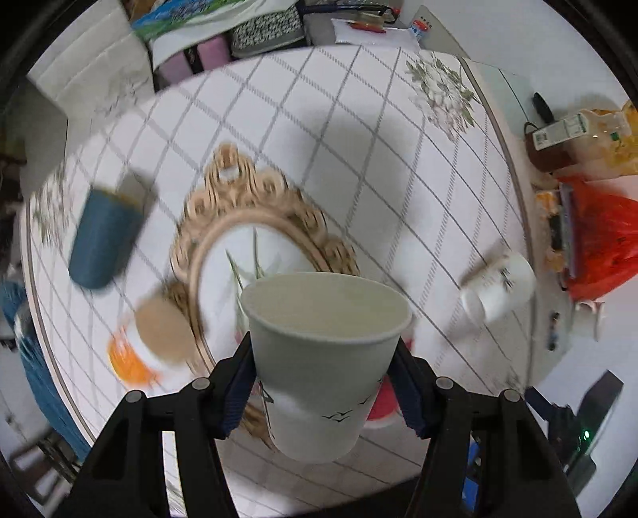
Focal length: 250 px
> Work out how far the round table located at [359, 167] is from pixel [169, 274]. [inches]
9.9in
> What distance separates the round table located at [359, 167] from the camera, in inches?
10.4in
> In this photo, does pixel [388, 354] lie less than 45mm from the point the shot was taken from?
nope
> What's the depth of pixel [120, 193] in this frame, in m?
0.222m
